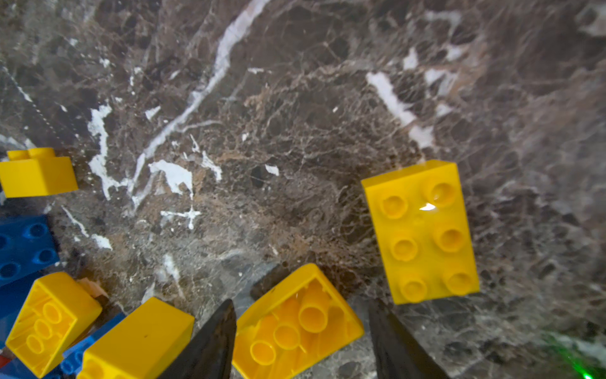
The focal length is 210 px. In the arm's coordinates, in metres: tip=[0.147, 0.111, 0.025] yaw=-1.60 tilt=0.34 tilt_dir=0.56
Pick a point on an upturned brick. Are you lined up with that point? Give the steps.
Upturned brick: pixel (294, 324)
Spot straight below the gripper: (301, 310)
Gap right in the image ≈ -0.003 m
Gap up in the image ≈ -0.009 m
Image right, in the arm's axes = (cos(yaw), sin(yaw)) = (cos(-1.60), sin(-1.60)) = (-0.029, -1.000)
Image up, in the arm's axes = (-sin(yaw), cos(yaw)) = (1.000, -0.029)
Move = gap right * image right + gap up * image up = -0.003 * (-0.029, -1.000) + (-0.009) * (1.000, -0.029) = (-0.009, 0.003) m
New position = tip + move = (0.147, 0.111) + (-0.009, 0.003) = (0.138, 0.114) m
Length of the move = sqrt((-0.009)^2 + 0.003^2) = 0.009 m
Lined up (within 0.02 m)? 0.009 < 0.02, so yes
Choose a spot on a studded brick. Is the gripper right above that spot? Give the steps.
Studded brick: pixel (421, 232)
Spot straight below the gripper: (301, 310)
Gap right in the image ≈ 0.047 m
Gap up in the image ≈ 0.037 m
Image right, in the arm's axes = (cos(yaw), sin(yaw)) = (cos(-1.60), sin(-1.60)) = (-0.029, -1.000)
Image up, in the arm's axes = (-sin(yaw), cos(yaw)) = (1.000, -0.029)
Move = gap right * image right + gap up * image up = 0.047 * (-0.029, -1.000) + 0.037 * (1.000, -0.029) = (0.036, -0.048) m
New position = tip + move = (0.147, 0.111) + (0.036, -0.048) = (0.183, 0.063) m
Length of the move = sqrt(0.036^2 + (-0.048)^2) = 0.060 m
Lined up (within 0.02 m)? 0.060 >= 0.02, so no
